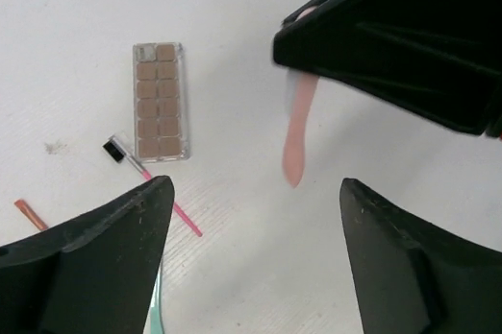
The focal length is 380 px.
Increasing the gripper's distance from the brown palette requires a lateral move to the right.
From the camera's view, the hand is located, with respect to the pink applicator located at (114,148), on the right.
